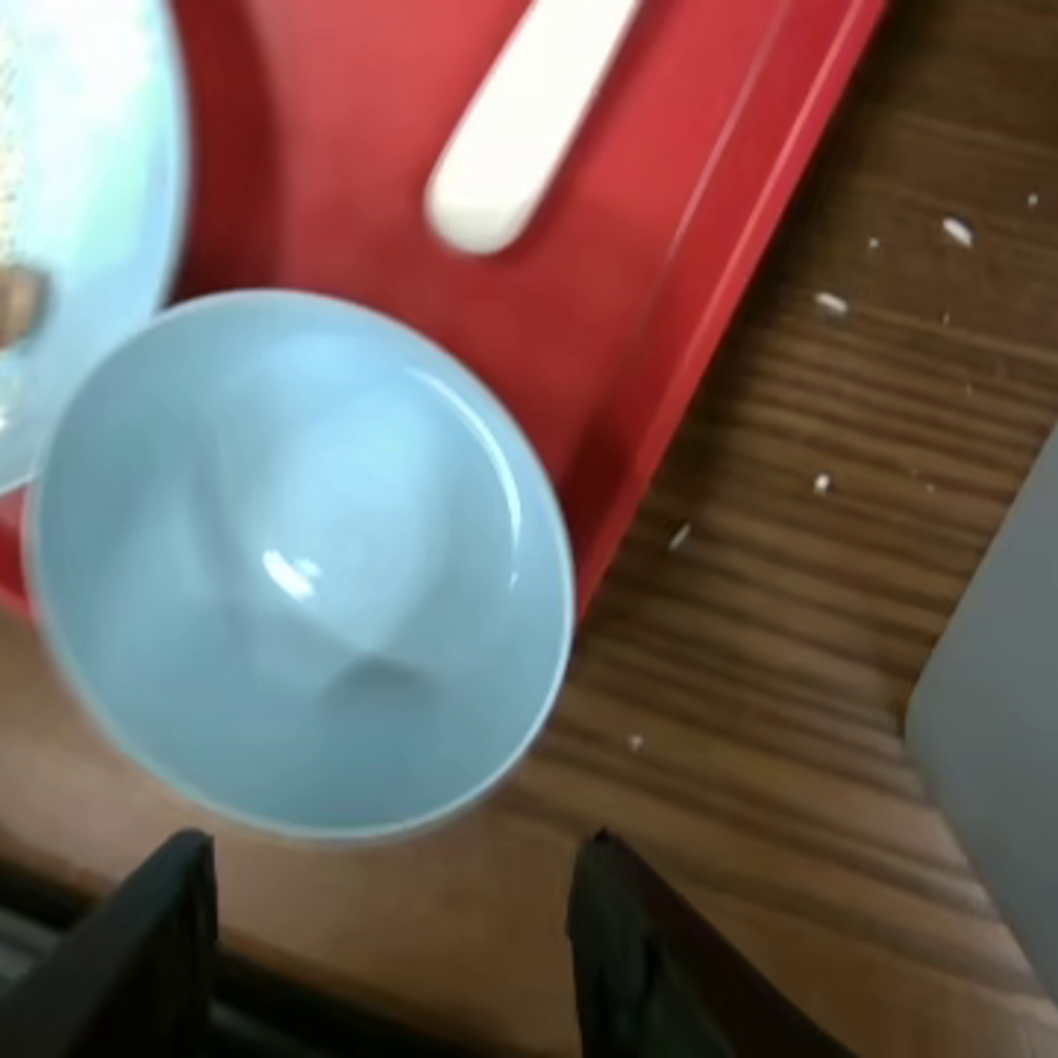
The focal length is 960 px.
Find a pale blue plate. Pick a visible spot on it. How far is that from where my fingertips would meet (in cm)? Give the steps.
Where the fingertips would meet: at (391, 876), depth ≈ 9.5 cm
Pale blue plate: at (301, 562), depth ≈ 24.3 cm
Ahead = object depth - fingertip depth = 24.3 - 9.5 = 14.8 cm
Right of the fingertips ≈ -2.3 cm
Down from the fingertips ≈ -2.5 cm
Straight-line distance = √(ahead² + right² + down²) = √(14.8² + (-2.3)² + (-2.5)²) = 15.2 cm
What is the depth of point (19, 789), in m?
0.299
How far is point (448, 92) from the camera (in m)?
0.203
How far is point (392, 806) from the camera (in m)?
0.209
